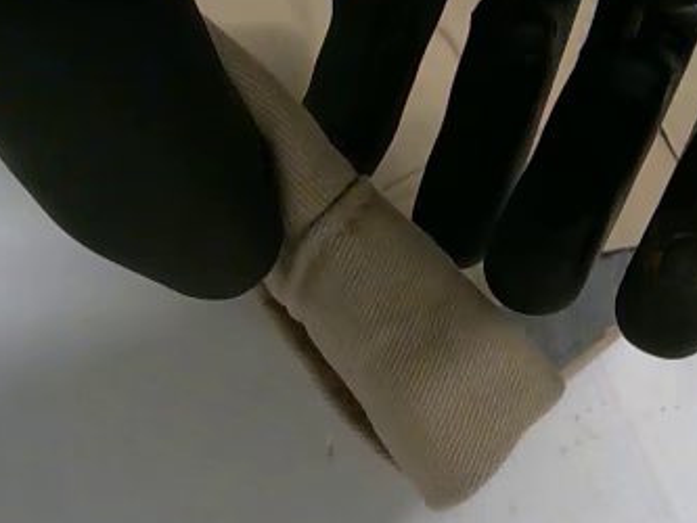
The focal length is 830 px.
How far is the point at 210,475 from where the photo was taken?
0.545ft

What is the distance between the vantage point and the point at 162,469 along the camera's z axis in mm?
162

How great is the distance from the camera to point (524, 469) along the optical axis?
0.674 feet

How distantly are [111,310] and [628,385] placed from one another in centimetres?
15.1

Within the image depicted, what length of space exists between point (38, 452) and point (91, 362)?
0.068ft

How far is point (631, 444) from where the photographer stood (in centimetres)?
22.9

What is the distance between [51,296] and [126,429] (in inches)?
1.21

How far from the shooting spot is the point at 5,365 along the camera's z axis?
0.518 ft

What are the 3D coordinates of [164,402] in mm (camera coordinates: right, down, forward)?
(-37, 29, 169)

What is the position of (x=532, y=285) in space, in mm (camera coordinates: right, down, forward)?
(29, 4, 127)

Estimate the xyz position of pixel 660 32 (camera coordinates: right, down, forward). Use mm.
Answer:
(46, -34, 122)

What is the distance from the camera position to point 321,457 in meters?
0.180

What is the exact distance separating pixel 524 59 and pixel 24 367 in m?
0.107

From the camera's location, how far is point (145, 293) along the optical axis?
0.179m

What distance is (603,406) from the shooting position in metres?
0.231

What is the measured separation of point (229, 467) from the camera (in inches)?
6.63

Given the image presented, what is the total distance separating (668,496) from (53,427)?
0.168m
